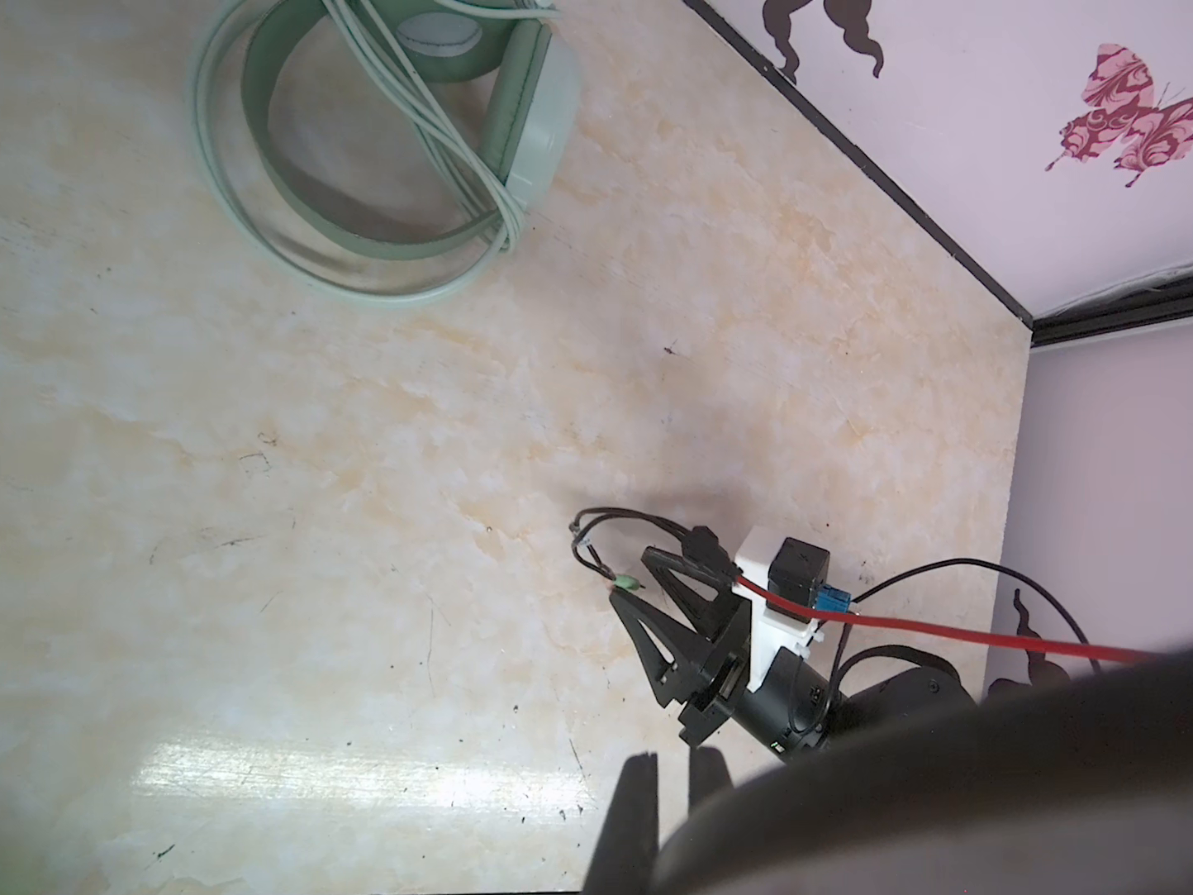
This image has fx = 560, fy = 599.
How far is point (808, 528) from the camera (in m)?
0.569
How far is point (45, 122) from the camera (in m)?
0.287
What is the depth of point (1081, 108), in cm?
56.2
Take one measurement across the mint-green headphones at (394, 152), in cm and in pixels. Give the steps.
Physical size ≈ 20.7 cm
Edge pixels: (198, 152), (561, 152)
Size in pixels = 561 − 198 = 363 px
